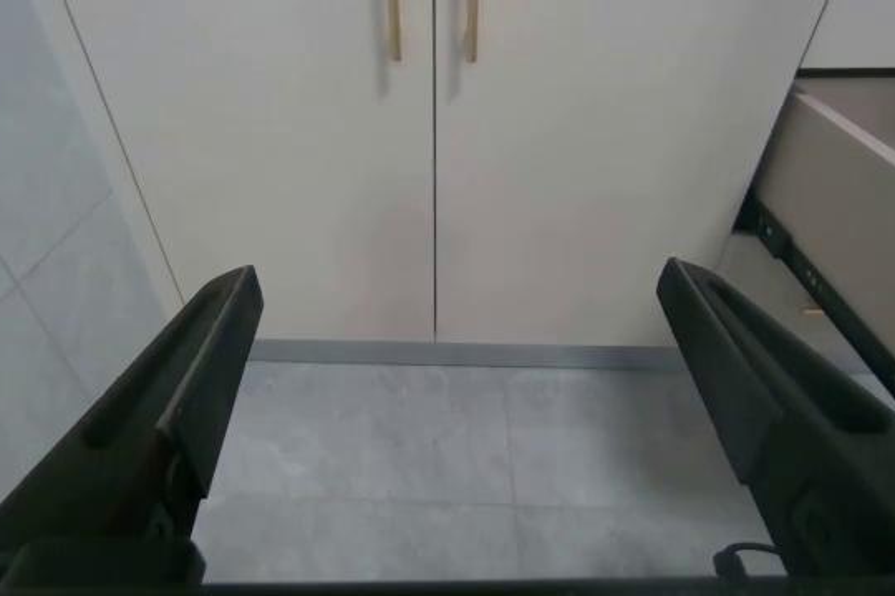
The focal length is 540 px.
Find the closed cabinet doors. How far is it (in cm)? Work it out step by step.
Location: (559, 166)
Endpoints: (436, 173), (751, 173)
Span in pixels = 751 − 436 = 315 px
True span ≈ 40.7 cm
Distance = focal length × true span / span in pixels = 540 × 40.7 / 315 = 69.8 cm
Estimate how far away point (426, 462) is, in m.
0.865
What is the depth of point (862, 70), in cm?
59.8
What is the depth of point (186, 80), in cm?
64.4
